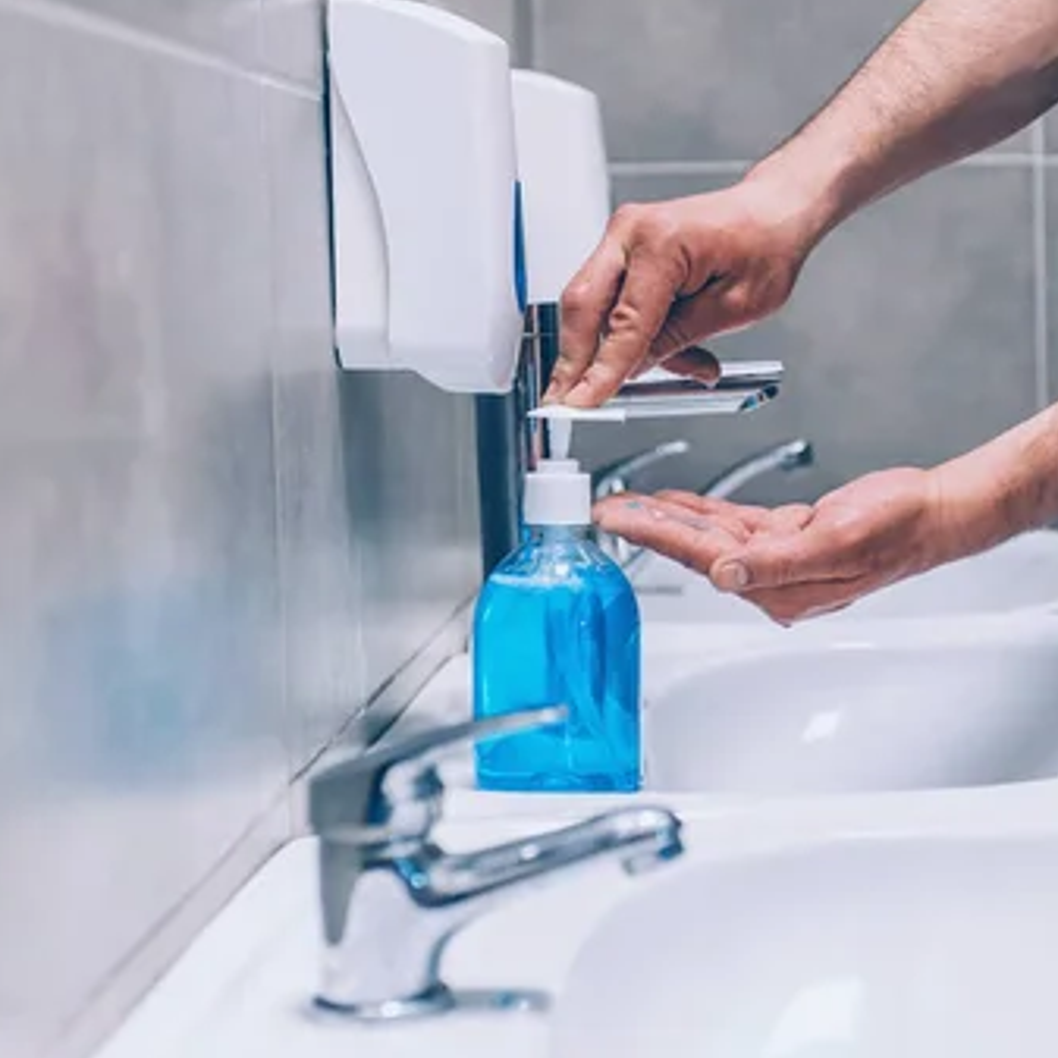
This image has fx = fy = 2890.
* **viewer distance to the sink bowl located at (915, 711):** 65 inches
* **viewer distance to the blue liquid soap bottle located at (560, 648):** 51 inches
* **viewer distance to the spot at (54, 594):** 39 inches
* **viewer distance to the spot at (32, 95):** 38 inches
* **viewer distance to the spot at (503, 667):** 52 inches
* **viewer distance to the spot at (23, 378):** 38 inches
